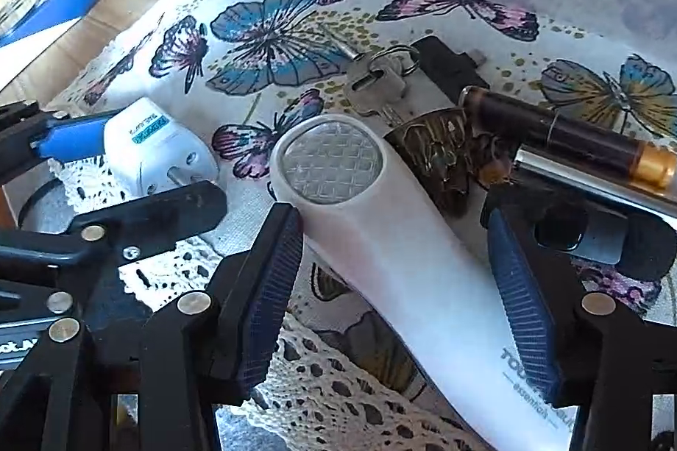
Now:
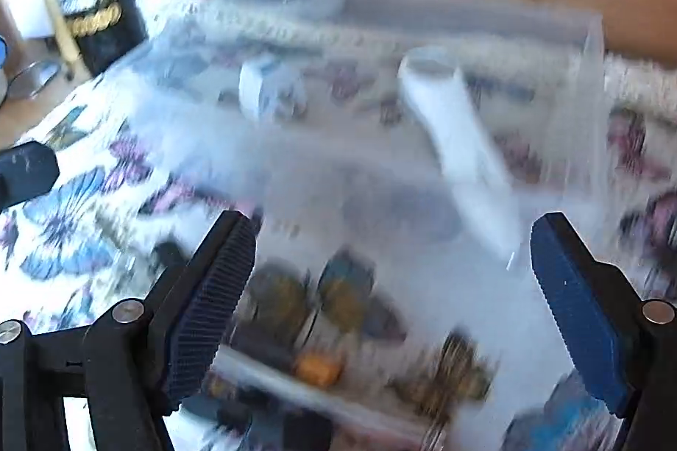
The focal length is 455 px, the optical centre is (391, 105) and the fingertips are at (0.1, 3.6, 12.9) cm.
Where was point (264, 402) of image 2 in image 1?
[588, 214]
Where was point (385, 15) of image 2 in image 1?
out of view
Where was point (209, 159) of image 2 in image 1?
out of view
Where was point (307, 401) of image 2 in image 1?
[643, 205]
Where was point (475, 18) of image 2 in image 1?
out of view
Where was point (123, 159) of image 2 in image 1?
out of view
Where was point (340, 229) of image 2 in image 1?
[625, 37]
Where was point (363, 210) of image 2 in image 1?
[643, 21]
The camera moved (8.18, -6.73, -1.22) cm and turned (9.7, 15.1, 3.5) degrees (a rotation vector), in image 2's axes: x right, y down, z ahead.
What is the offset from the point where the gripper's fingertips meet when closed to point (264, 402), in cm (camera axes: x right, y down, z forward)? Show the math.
Match in image 1: (588, 214)
Lens distortion: too large to triangulate
Estimated depth ~ 14.6 cm
Right of the camera ~ -5.0 cm
Down from the camera ~ 11.7 cm
From the fingertips = (right, down, depth) - fingertips = (-5.0, 11.7, 14.6) - (0.1, 3.6, 12.9) = (-5.1, 8.1, 1.7) cm
Would closing now pinch that exact spot? no
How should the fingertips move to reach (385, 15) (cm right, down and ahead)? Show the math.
Match in image 1: out of view, so can't triangulate
Estimated depth ~ 33.0 cm
Right of the camera ~ -0.4 cm
Down from the camera ~ -6.7 cm
From the fingertips = (right, down, depth) - fingertips = (-0.4, -6.7, 33.0) - (0.1, 3.6, 12.9) = (-0.5, -10.3, 20.1) cm
Would closing now pinch that exact spot? no
